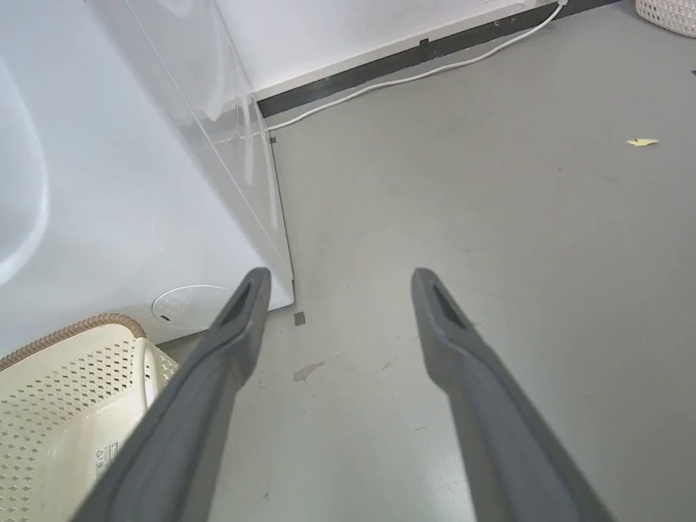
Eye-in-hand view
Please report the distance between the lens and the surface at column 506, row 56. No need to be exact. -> About 77cm
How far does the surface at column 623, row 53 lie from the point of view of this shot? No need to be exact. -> About 70cm
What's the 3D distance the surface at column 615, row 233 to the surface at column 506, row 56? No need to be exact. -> About 49cm
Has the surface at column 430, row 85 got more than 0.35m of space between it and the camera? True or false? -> True
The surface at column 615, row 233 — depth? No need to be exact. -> About 50cm
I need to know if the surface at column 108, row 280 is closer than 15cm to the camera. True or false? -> False
